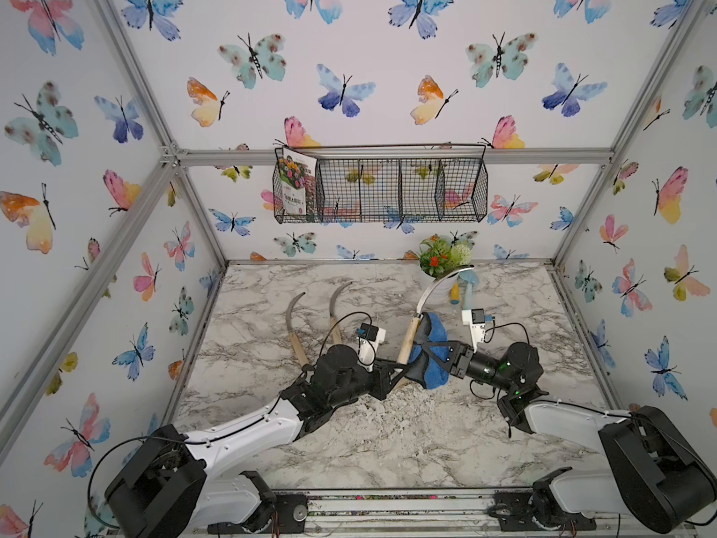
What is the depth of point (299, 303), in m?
1.12
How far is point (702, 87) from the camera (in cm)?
71.7
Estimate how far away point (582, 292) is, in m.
1.14
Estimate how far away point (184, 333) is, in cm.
105.8
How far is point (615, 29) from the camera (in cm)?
75.6
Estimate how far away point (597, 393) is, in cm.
93.5
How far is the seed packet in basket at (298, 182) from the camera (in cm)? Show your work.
True size ≈ 15.5 cm
Opposite edges: (298, 151), (298, 214)
Apparent size = 214 − 151 = 63 px
Focal length ≈ 350 px
Distance from the camera = focal length × true size ÷ apparent size = 350 × 15.5 ÷ 63 = 86.1 cm
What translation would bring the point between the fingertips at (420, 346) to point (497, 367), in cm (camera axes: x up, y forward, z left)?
-3.2, -6.6, -14.2
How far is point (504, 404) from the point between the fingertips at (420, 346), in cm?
19.8
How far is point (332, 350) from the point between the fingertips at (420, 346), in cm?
21.8
